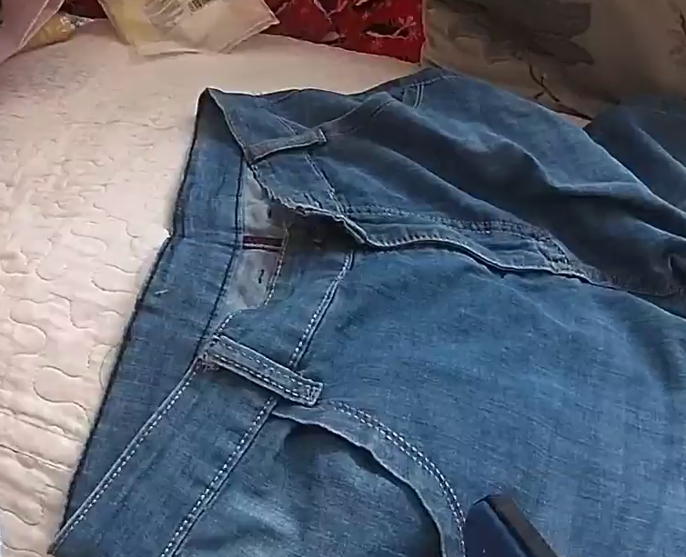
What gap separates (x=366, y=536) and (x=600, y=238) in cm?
23.3

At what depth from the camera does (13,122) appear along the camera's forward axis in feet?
1.390

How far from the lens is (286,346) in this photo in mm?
243

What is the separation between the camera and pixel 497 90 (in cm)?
41.5

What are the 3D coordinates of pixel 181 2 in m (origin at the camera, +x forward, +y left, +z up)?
(0.553, 0.163, 0.312)

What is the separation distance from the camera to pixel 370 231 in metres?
0.314

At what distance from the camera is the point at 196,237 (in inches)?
11.81

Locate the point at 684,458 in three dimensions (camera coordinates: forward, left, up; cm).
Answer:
(23.9, -18.0, -8.3)

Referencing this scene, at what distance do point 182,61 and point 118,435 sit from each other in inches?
16.85

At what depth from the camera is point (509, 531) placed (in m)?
0.095

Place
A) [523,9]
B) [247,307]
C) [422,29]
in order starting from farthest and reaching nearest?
[422,29]
[523,9]
[247,307]

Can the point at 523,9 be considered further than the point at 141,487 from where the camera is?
Yes

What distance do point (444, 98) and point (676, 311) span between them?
0.227 metres

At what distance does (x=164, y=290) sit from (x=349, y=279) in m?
0.091

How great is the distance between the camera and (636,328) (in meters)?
0.289

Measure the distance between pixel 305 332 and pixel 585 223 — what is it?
7.74 inches

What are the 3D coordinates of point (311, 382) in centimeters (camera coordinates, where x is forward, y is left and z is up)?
(23.5, 1.3, -4.4)

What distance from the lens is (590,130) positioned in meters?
0.457

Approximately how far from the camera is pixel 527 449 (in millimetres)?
228

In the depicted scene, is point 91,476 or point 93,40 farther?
point 93,40

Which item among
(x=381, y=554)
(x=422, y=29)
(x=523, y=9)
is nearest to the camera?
(x=381, y=554)

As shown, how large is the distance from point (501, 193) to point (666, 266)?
0.115 meters

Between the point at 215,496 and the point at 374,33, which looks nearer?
the point at 215,496
